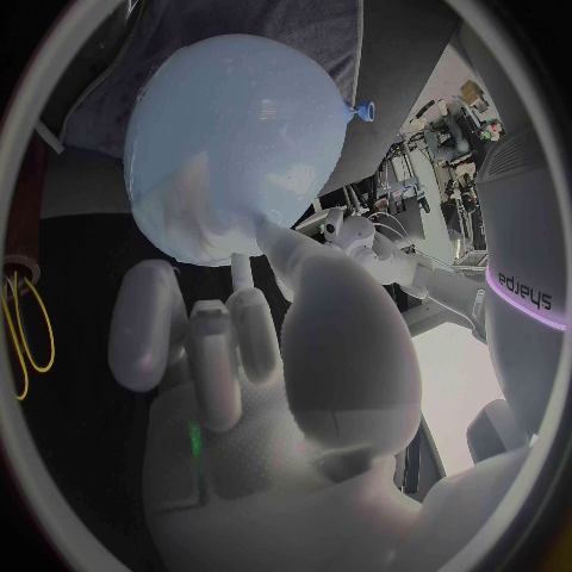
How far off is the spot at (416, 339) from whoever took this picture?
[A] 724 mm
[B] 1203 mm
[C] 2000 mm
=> [C] 2000 mm
